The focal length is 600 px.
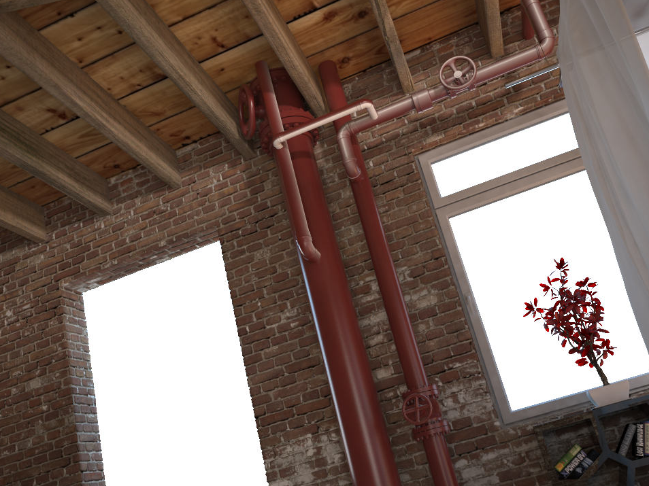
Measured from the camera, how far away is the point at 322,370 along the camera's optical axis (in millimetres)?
3608

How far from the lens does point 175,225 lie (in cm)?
430

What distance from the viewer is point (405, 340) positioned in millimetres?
3250

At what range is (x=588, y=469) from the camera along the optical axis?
2705 mm

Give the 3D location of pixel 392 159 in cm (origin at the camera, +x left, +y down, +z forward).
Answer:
(-43, -53, 390)

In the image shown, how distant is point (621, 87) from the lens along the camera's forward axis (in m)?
1.74

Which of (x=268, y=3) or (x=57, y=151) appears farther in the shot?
(x=57, y=151)

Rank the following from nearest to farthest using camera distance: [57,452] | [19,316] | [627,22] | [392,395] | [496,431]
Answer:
[627,22]
[496,431]
[392,395]
[57,452]
[19,316]

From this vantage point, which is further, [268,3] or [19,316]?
[19,316]

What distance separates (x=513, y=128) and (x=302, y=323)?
5.89ft

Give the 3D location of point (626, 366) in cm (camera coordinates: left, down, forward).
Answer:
(-165, 67, 314)

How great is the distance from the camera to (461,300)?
140 inches

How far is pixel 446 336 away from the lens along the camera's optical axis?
3428 millimetres

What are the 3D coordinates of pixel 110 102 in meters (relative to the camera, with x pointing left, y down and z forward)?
(1.31, -0.85, 3.84)

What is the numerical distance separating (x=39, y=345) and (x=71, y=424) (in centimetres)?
65

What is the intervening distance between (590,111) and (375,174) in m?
2.03

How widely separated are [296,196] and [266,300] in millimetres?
772

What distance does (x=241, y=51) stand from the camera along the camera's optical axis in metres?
3.80

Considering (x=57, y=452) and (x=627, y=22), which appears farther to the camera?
(x=57, y=452)

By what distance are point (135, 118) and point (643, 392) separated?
11.4 ft

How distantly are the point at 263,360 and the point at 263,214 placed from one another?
989 mm

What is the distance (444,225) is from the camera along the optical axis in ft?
12.2

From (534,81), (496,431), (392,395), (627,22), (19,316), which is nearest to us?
(627,22)
